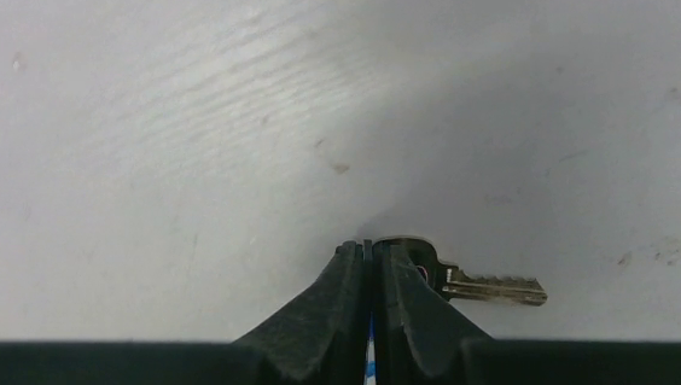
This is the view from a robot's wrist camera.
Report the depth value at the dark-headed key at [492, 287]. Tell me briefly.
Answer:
The dark-headed key at [492, 287] sits about 5.9 inches away.
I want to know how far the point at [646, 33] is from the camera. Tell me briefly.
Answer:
5.1 inches.
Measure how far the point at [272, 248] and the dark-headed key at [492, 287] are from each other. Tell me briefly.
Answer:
About 2.6 inches.
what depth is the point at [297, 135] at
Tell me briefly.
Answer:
5.7 inches or so.
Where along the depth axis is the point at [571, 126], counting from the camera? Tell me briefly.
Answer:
Roughly 5.4 inches.
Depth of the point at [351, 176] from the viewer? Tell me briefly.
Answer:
Roughly 5.8 inches.
